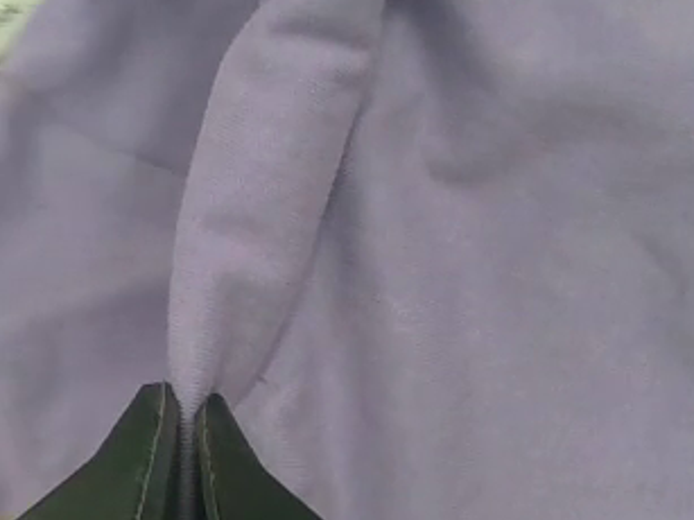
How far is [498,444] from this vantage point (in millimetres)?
193

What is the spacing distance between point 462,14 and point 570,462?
9.5 cm

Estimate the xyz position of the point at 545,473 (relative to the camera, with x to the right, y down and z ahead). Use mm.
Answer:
(41, 45, 195)

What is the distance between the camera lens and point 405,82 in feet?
0.592

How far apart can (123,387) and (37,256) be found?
0.037 metres

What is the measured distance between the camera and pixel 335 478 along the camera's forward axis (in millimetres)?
182

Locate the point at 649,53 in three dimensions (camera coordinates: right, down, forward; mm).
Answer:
(61, -42, 197)

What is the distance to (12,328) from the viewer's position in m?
0.191

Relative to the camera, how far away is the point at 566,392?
19.6 centimetres

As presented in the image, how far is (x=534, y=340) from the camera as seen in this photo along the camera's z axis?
0.195 meters

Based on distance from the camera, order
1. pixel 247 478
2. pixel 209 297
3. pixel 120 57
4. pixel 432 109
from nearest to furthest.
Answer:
pixel 247 478 < pixel 209 297 < pixel 432 109 < pixel 120 57

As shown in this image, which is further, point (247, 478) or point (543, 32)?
point (543, 32)

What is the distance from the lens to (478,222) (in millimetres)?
193

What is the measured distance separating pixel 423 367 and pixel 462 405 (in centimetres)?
1.2

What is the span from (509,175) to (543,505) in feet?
0.229

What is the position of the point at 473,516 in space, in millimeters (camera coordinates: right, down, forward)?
(26, 54, 191)

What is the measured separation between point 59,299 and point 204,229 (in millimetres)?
57

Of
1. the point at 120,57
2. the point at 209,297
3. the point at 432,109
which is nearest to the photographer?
the point at 209,297

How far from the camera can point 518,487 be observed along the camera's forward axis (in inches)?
7.63

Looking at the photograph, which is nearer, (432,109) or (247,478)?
(247,478)

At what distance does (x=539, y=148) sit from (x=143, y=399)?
10.2cm

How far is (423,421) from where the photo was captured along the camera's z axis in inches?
7.44

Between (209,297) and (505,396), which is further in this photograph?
(505,396)
